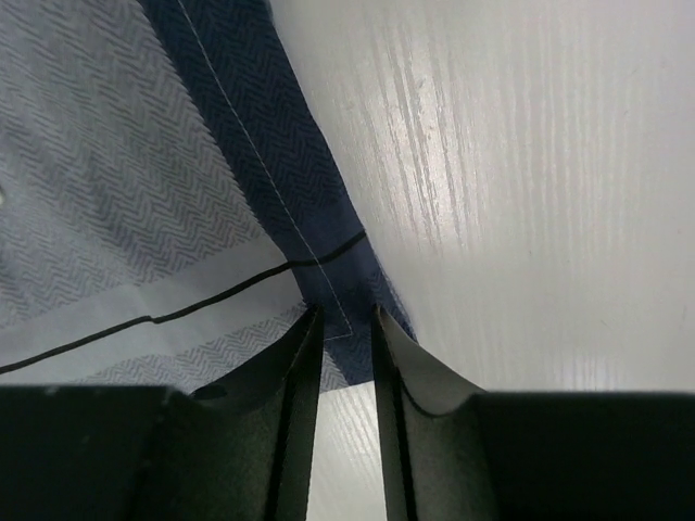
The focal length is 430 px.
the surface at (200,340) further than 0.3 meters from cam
nope
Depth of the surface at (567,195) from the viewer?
15.0 centimeters
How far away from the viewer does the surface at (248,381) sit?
8.2 centimeters
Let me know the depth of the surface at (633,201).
15.3 centimeters
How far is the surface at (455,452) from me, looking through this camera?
4.5 centimeters
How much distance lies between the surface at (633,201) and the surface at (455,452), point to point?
14.8 centimeters
